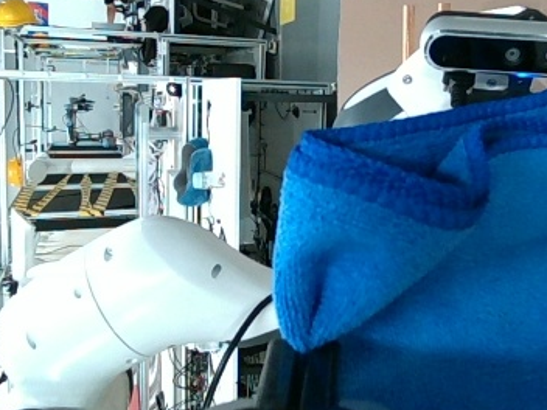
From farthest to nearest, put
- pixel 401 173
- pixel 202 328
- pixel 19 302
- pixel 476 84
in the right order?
pixel 19 302, pixel 202 328, pixel 476 84, pixel 401 173

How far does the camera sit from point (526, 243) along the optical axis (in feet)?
0.443

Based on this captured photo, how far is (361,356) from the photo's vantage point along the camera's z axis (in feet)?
0.465

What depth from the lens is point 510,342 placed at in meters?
0.135

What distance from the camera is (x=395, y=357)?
141 mm

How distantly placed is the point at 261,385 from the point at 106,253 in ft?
1.139

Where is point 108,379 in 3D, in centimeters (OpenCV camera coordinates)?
(-12.6, 13.4, 49.3)

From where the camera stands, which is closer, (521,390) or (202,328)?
(521,390)

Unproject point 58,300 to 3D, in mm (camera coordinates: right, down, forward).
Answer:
(-159, 70, 476)

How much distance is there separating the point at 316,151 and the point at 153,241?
34.0 cm

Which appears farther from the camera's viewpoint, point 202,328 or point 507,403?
point 202,328

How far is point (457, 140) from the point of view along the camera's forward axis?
5.27 inches

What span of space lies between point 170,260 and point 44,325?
0.112 m

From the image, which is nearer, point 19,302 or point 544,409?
point 544,409

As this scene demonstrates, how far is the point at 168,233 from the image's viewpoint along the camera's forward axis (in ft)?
1.519

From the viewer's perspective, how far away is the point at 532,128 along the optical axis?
0.133 m

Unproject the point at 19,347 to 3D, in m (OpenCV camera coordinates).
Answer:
(-0.190, 0.106, 0.487)

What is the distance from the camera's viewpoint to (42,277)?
499 millimetres

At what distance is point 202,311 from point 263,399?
31.3cm

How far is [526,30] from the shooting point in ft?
0.852

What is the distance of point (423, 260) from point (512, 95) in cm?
17.7

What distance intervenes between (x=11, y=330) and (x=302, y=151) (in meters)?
0.425

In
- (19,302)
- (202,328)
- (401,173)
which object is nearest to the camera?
(401,173)
